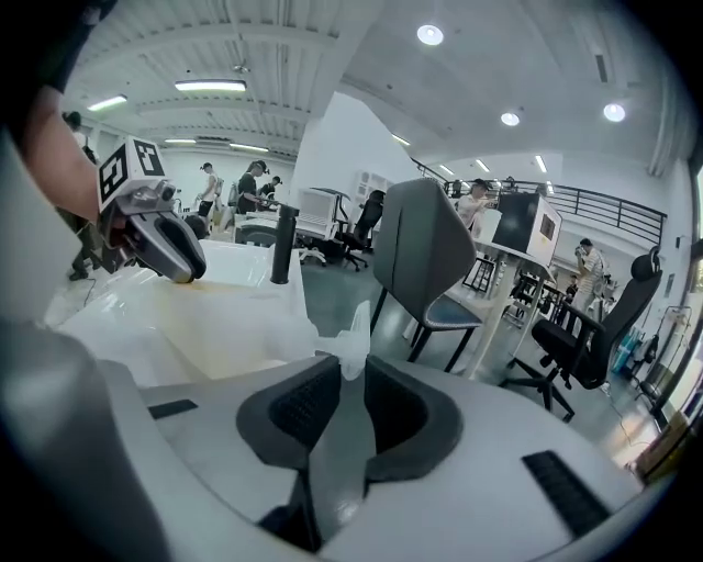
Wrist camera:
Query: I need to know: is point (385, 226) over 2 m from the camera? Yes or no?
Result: no
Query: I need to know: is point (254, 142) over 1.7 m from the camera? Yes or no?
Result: yes
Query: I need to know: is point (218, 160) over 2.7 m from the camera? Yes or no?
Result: yes
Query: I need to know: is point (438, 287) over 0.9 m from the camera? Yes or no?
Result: no
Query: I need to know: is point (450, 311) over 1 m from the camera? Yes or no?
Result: no
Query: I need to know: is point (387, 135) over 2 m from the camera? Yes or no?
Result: yes
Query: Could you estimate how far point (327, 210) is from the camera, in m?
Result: It's about 1.9 m away.
